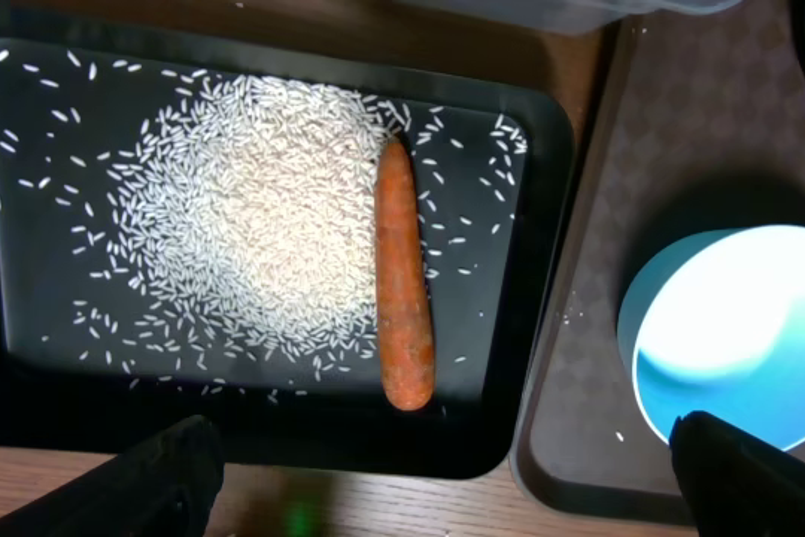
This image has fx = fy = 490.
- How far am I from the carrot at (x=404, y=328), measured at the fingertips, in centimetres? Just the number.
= 13.6
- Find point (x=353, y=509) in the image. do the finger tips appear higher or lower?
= higher
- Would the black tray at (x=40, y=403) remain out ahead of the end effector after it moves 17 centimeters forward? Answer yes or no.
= no
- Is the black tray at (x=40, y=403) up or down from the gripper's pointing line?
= down
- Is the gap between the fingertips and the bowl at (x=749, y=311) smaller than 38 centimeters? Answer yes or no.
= yes
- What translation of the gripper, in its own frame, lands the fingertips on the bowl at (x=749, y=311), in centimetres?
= right 16.9, then down 6.5, then forward 15.8
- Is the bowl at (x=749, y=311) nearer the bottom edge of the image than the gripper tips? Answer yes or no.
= no
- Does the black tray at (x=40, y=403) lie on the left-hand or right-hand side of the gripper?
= left
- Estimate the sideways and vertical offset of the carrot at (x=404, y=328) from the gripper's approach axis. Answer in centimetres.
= left 1.8, then down 5.4
